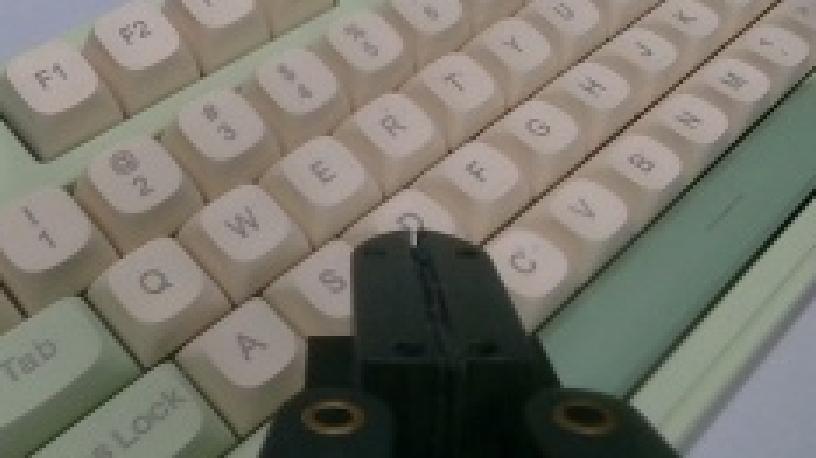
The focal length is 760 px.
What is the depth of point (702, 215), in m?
0.148
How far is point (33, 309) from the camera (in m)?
0.127
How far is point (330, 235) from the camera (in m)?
0.142
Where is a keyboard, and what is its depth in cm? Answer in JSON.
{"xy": [614, 54], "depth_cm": 17.1}
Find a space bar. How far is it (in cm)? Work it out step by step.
Pixel: (607, 337)
Edge pixels: (680, 200), (745, 265)
Size in the image = √((745 − 680)² + (265 − 200)²) = 92 px
Physical size ≈ 1.7 cm
Distance = focal length × physical size ÷ size in the image = 760 × 1.7 ÷ 92 = 14.0 cm
